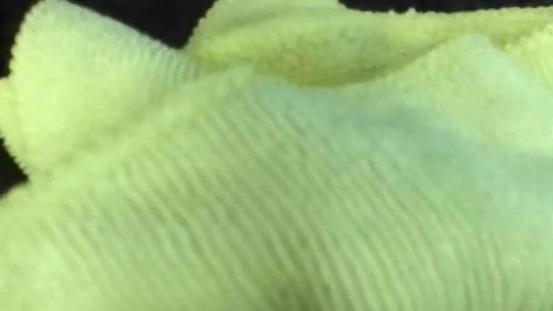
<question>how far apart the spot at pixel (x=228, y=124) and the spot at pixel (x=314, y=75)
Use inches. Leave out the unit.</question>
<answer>1.6</answer>
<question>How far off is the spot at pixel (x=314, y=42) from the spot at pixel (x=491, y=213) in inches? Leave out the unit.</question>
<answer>2.1</answer>
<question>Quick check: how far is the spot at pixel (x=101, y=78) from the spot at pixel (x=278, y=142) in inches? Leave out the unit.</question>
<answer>1.5</answer>
